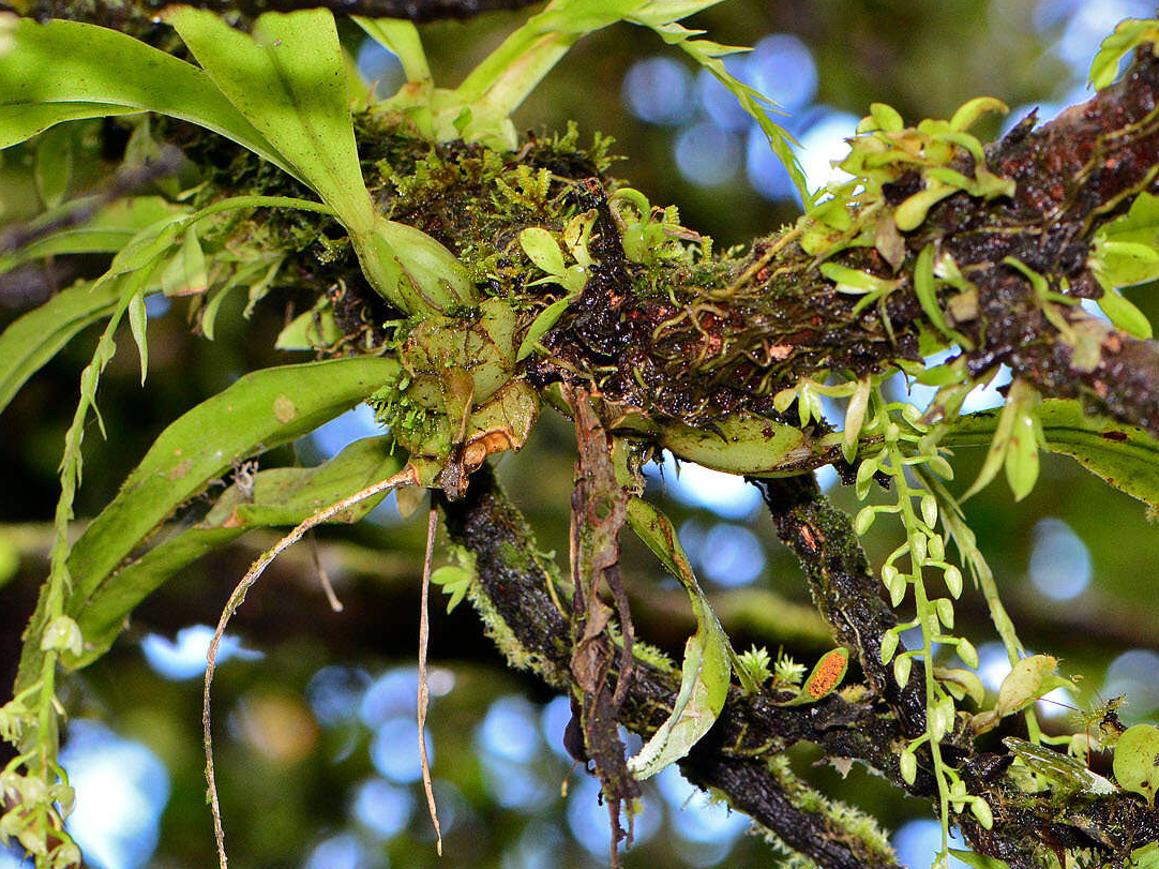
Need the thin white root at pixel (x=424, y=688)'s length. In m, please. I'd guess 0.051m.
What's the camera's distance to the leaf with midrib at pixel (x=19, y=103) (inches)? That's 8.7in.
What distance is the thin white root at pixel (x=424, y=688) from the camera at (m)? I'd say 0.223m.
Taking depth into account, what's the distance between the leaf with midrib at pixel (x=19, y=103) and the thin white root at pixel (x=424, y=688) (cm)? Around 10.3cm.
